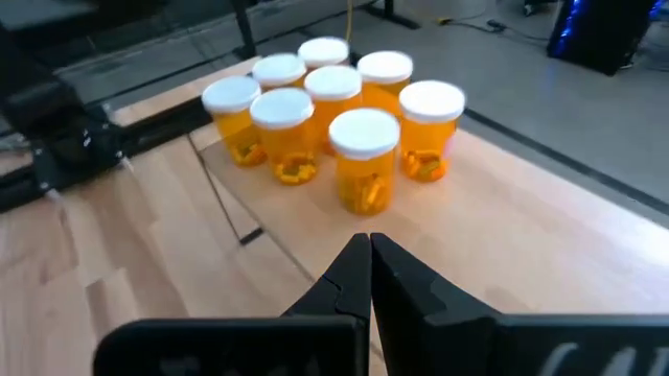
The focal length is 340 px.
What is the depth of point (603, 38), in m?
2.268
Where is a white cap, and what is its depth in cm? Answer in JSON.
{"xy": [366, 126], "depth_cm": 21.9}
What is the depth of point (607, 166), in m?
1.651
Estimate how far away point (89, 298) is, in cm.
38.5
